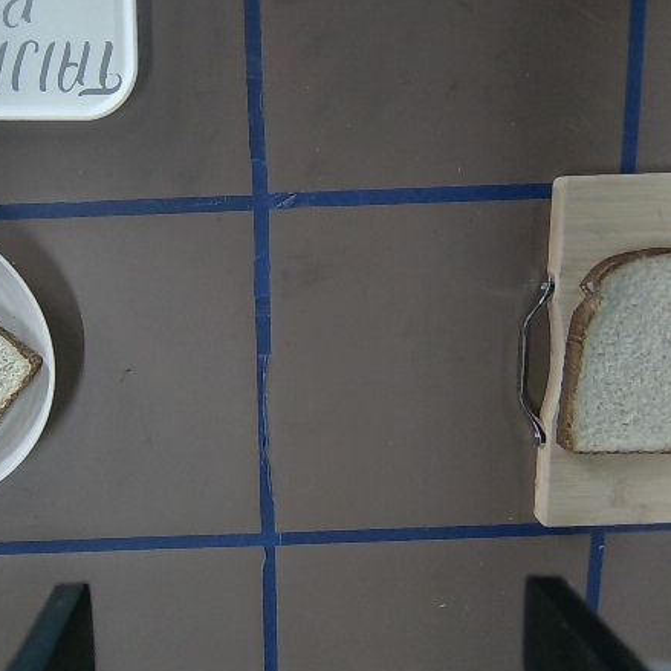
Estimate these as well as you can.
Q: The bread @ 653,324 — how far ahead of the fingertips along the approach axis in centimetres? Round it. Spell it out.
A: Thirty centimetres
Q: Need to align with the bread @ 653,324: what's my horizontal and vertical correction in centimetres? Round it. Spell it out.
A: Right twenty-four centimetres, then up three centimetres
